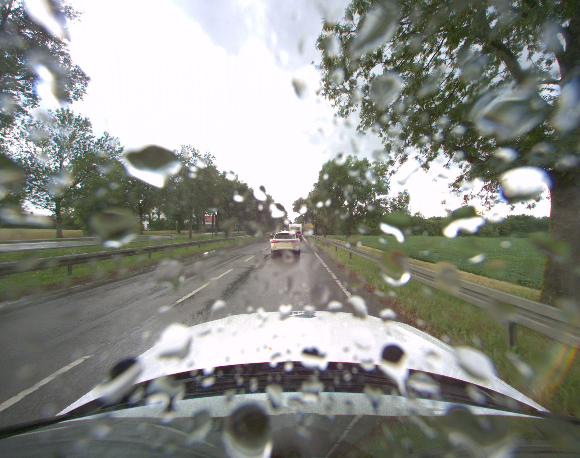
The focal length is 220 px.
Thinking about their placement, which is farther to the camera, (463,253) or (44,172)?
(463,253)

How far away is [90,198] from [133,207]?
7711mm

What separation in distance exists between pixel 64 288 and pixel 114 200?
104 ft

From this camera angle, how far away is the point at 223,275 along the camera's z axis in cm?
735

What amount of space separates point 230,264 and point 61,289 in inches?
202

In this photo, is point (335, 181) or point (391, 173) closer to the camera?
point (391, 173)

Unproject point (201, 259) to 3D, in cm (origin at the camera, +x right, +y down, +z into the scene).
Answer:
(-475, 161, 1187)

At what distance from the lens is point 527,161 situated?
151 inches

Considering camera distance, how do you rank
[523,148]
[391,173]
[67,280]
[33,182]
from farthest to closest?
[33,182], [391,173], [67,280], [523,148]

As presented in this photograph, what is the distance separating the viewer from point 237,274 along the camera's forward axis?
298 inches

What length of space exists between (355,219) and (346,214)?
1526mm

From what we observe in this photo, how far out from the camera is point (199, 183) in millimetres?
31496

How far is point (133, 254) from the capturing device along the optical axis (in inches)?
391

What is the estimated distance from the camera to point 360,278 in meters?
6.42

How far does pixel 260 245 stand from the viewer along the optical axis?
2256 centimetres

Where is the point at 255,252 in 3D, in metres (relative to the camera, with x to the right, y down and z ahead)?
(-2.30, 1.57, 14.76)

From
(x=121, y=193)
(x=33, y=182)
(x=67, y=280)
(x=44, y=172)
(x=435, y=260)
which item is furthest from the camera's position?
(x=121, y=193)

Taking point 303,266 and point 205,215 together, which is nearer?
point 303,266

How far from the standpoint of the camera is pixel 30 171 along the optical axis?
21991 mm

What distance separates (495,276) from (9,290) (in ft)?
66.7

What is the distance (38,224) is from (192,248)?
80.8 meters

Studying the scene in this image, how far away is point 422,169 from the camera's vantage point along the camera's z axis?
8910 millimetres

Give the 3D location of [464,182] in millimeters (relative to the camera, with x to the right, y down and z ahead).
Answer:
(4175, -1098, 5152)
